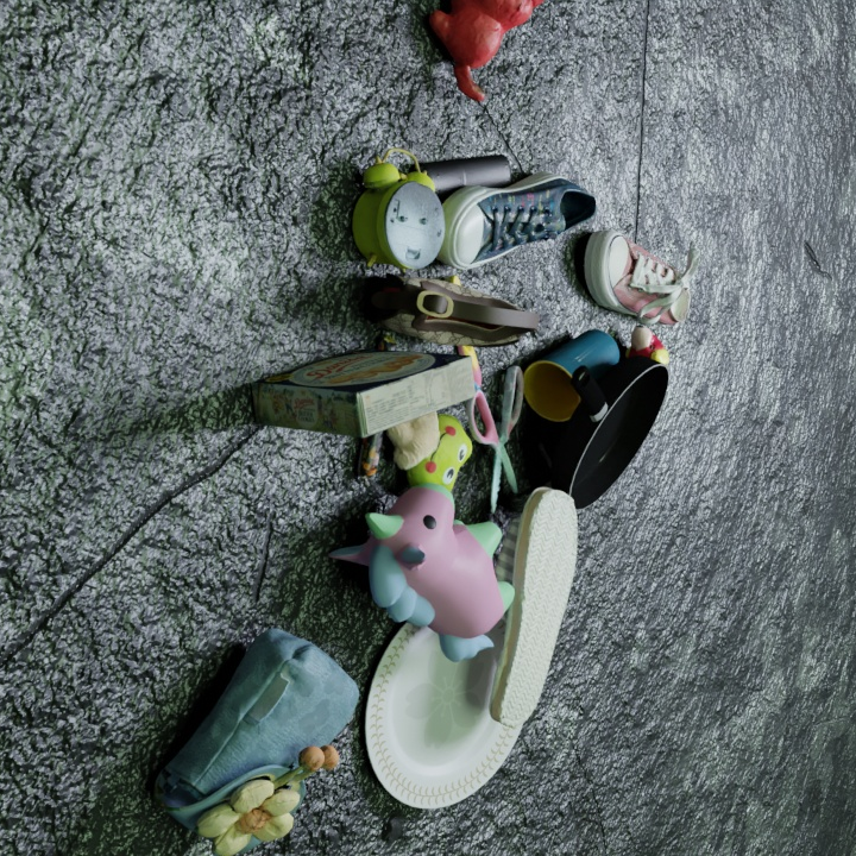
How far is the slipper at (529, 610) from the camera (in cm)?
123.8
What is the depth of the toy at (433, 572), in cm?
111.0
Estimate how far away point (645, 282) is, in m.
1.35
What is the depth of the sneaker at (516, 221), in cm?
116.3
